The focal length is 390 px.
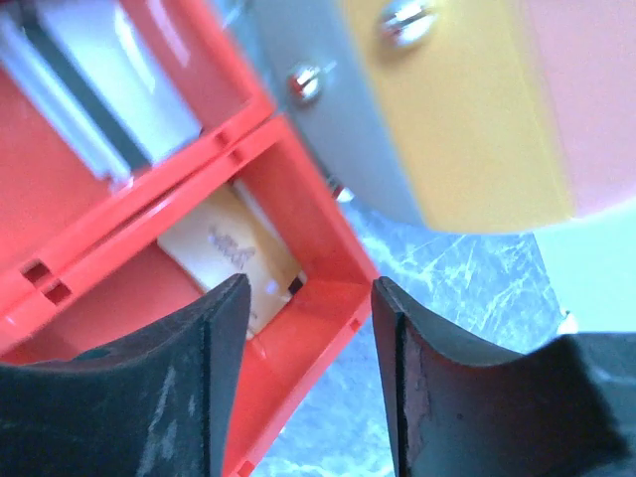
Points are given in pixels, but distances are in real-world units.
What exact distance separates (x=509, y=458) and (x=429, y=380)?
22 mm

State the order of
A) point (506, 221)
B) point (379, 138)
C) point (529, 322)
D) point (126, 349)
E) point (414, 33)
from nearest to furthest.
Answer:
point (126, 349)
point (414, 33)
point (506, 221)
point (379, 138)
point (529, 322)

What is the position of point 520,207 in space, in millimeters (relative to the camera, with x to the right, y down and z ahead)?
(92, -13, 184)

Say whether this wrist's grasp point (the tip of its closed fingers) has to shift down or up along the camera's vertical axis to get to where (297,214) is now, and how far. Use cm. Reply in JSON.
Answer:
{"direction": "up", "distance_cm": 2.9}

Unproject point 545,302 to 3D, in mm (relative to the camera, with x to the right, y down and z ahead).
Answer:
(296, 90, 523)

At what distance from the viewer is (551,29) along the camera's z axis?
0.451ft

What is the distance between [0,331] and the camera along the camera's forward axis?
0.416ft

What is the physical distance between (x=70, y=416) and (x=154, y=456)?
0.085ft

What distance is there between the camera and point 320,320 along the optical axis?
232mm

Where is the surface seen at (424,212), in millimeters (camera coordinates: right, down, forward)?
(58, -14, 227)

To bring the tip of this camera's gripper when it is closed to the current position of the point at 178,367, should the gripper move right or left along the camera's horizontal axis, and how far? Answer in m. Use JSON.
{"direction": "left", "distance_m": 0.027}

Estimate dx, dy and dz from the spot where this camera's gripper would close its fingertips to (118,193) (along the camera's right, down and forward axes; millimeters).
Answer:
(-78, -33, 2)

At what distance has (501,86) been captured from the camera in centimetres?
15.9

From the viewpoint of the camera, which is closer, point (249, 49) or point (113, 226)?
point (113, 226)

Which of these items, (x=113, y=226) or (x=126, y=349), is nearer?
(x=126, y=349)

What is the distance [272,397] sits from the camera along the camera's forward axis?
199 mm

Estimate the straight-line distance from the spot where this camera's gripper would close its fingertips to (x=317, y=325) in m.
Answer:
0.088

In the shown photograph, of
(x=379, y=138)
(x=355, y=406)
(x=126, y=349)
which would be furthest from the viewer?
(x=355, y=406)

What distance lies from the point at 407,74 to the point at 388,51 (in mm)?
15

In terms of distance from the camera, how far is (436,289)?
388 millimetres

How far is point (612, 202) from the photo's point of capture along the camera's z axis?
0.156 meters

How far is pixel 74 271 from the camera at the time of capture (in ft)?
0.455

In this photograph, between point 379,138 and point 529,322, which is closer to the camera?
point 379,138

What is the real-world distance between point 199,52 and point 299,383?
0.170 metres

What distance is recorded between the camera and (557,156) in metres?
0.159

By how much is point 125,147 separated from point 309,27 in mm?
118

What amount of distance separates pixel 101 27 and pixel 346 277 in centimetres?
19.1
